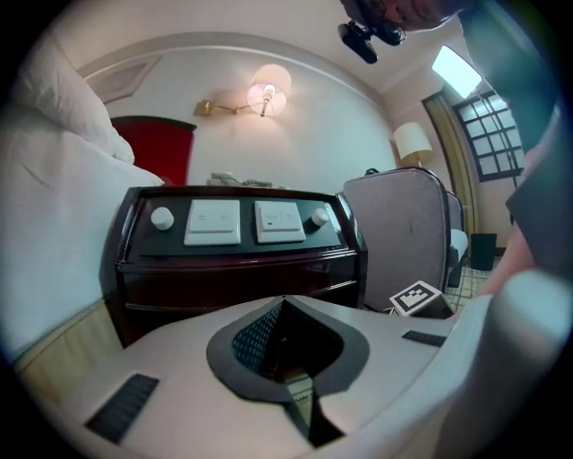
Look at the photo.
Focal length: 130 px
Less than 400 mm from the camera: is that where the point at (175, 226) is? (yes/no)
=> yes
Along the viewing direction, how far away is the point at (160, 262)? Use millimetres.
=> The camera is 157 mm from the point at (160, 262).
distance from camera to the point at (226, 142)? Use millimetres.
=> Roughly 667 mm from the viewpoint.
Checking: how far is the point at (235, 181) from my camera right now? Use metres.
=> I'd estimate 0.283 m.
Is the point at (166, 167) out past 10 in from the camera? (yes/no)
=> yes
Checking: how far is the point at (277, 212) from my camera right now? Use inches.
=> 9.8 in.
